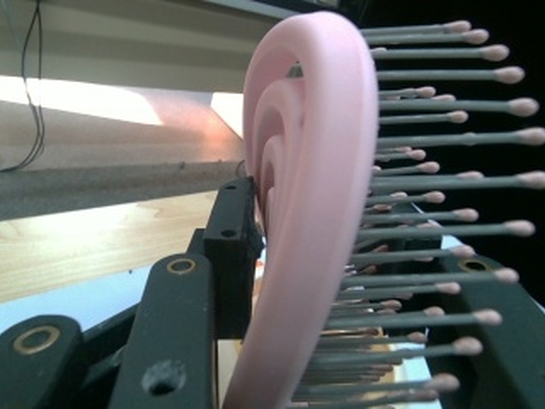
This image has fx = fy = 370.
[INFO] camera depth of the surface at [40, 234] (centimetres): 30.6
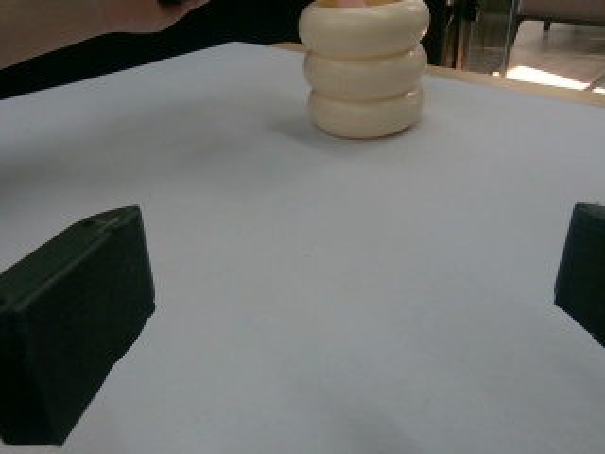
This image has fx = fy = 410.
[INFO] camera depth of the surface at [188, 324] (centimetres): 20.1
